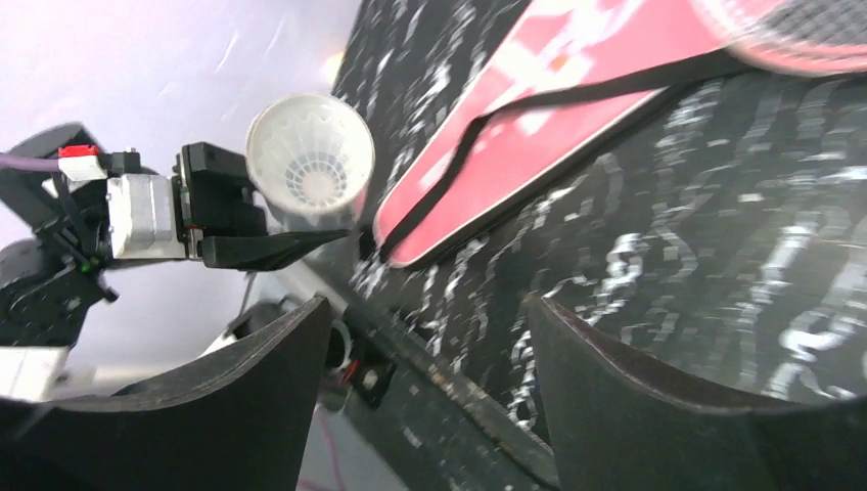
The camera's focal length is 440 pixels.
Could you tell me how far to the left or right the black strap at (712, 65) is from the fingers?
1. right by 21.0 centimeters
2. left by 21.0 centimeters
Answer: 1
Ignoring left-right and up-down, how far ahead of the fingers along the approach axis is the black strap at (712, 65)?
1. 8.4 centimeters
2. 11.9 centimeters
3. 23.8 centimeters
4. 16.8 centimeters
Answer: 3
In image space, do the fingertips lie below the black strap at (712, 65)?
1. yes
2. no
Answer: 1
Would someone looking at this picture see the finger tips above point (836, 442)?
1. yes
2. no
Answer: 1
